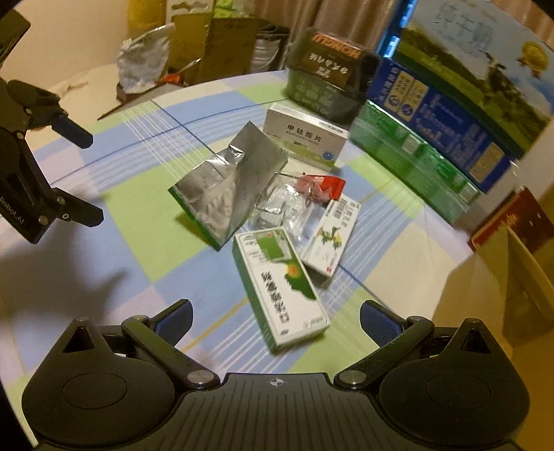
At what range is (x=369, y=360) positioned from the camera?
0.209 feet

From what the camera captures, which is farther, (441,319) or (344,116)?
(344,116)

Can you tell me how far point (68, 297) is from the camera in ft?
0.63

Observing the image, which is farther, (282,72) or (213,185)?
(282,72)

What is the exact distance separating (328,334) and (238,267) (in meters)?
0.11

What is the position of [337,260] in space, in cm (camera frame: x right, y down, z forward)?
(6.4, 2.1, 26.6)

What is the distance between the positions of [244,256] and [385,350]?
0.18m

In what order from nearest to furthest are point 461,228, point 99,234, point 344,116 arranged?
point 99,234, point 461,228, point 344,116

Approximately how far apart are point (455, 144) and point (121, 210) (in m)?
0.50

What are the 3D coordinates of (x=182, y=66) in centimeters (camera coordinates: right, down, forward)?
(-43.8, -81.5, 96.9)

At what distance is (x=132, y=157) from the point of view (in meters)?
0.32

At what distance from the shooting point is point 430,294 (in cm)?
30.4

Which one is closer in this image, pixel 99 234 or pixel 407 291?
pixel 99 234

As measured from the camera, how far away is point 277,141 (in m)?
0.38

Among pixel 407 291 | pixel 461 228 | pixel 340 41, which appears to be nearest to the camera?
pixel 407 291

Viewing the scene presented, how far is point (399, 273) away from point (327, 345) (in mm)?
147

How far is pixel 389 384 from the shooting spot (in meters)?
0.05

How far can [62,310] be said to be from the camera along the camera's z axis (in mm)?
182

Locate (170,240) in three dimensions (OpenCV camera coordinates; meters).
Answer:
(-0.111, 0.001, 0.261)

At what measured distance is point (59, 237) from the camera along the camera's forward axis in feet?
0.72

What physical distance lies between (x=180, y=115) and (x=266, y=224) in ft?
0.91

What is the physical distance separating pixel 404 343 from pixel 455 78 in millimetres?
419

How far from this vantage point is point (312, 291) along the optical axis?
234 millimetres
